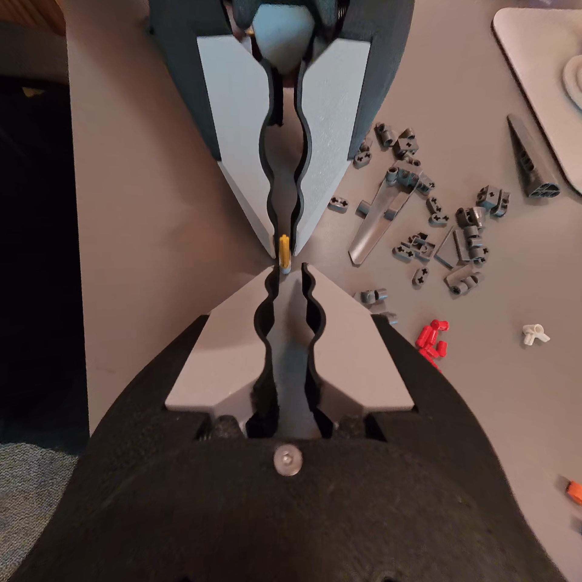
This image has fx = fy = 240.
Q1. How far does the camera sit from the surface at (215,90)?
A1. Close to 0.097 meters.

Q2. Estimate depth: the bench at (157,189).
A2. Maybe 0.164 meters.

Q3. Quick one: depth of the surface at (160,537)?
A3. Maybe 0.040 meters.

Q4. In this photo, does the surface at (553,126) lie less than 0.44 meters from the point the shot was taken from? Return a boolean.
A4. true

